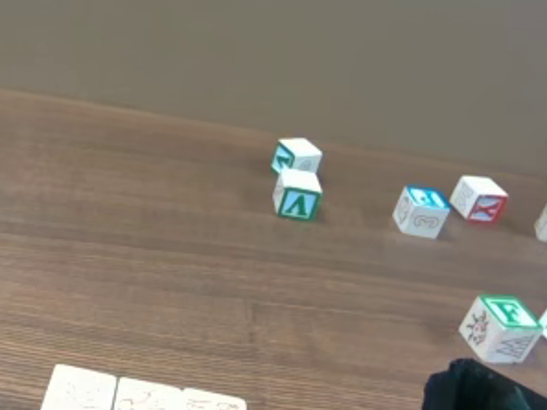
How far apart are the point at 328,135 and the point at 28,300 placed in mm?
398

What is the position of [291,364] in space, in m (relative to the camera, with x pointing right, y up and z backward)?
(0.009, -0.092, -0.355)

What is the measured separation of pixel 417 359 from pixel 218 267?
0.136 m

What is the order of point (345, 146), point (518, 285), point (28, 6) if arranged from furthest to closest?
point (345, 146) → point (28, 6) → point (518, 285)

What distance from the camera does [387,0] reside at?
1.921ft

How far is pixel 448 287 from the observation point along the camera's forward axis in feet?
1.547

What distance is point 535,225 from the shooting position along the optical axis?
23.63 inches

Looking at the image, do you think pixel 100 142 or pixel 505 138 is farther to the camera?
pixel 505 138

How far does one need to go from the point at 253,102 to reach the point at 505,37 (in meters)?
0.249

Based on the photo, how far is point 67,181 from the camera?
450 mm

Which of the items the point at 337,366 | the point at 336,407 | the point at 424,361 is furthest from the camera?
the point at 424,361

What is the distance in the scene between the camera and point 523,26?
2.037 feet

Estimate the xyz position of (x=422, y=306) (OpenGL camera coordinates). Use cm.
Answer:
(9.9, -6.9, -44.1)

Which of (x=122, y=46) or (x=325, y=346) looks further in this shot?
(x=122, y=46)

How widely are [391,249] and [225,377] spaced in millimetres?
210

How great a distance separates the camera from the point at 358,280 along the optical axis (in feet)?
1.462

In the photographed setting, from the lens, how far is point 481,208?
570 mm

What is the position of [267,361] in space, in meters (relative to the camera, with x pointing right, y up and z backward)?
(-0.005, -0.089, -0.350)

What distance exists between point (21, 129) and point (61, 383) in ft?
1.024

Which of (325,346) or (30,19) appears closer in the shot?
(325,346)

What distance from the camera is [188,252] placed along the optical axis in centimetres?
41.6

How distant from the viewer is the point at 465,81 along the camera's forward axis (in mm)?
643

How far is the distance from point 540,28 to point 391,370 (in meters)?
0.409
